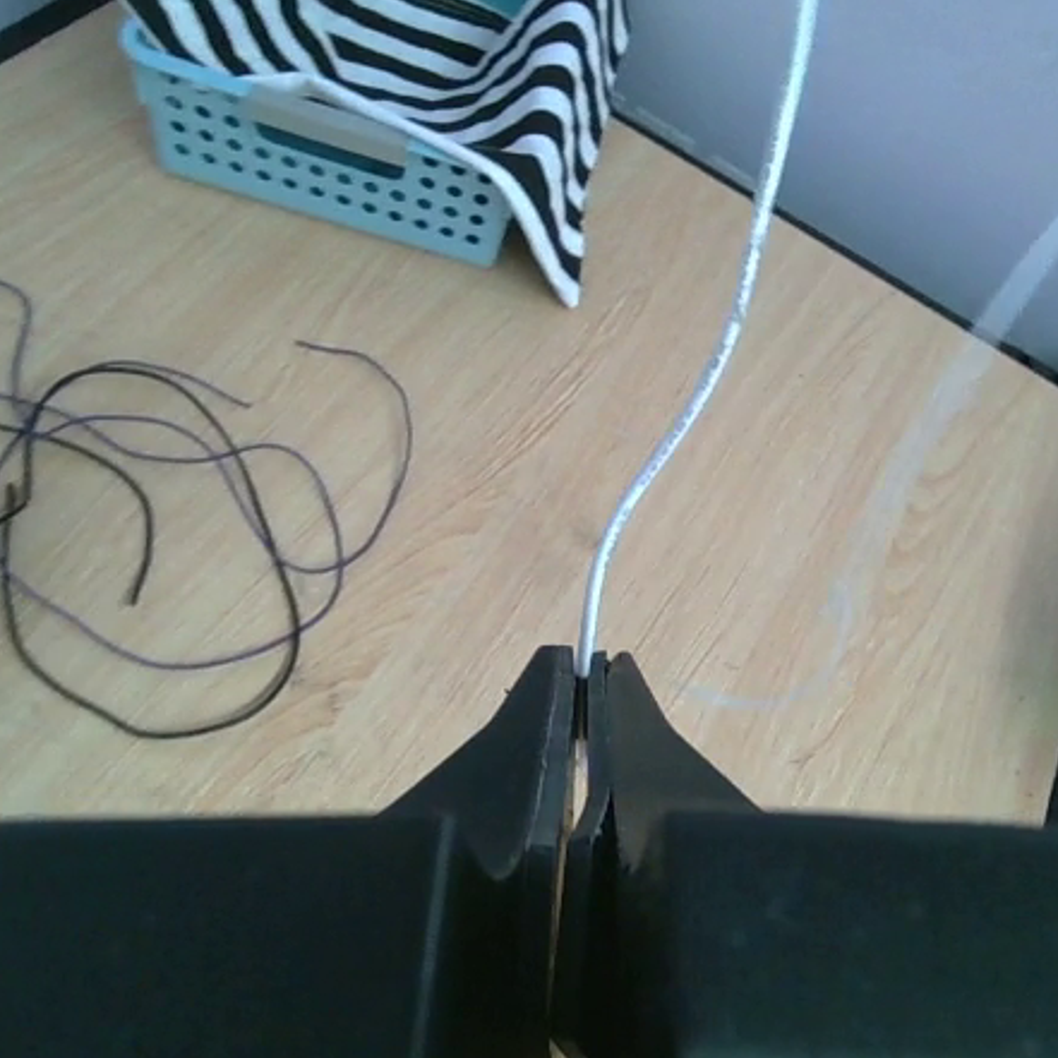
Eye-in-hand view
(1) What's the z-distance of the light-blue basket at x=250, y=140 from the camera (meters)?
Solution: ~0.49 m
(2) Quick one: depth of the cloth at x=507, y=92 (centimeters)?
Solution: ~53 cm
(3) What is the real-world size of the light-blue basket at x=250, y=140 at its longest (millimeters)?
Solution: ~196 mm
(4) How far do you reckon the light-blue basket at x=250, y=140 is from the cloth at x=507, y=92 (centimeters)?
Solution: ~15 cm
